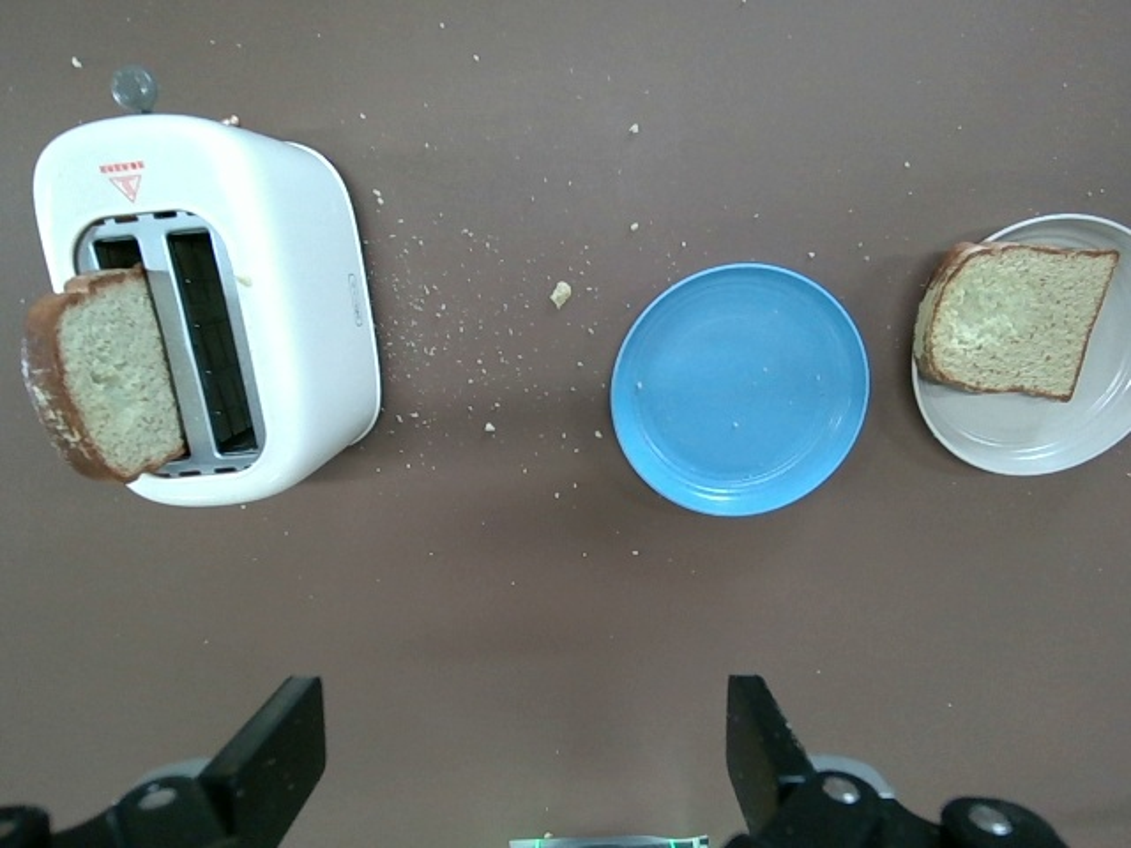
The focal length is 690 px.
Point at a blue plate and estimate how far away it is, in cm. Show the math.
Location: (739, 387)
Endpoints: (647, 482), (832, 297)
Size in pixels = sqrt((832 - 647)^2 + (482 - 297)^2) = 262 px
Real size ≈ 19.7 cm
Depth = focal length * real size / size in pixels = 690 * 19.7 / 262 = 51.9 cm
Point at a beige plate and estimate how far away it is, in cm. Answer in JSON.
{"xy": [1061, 435], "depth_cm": 54.3}
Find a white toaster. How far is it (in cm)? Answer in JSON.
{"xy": [310, 264], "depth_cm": 42.1}
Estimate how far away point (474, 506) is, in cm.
57.8
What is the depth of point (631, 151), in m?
0.503
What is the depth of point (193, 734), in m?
0.644
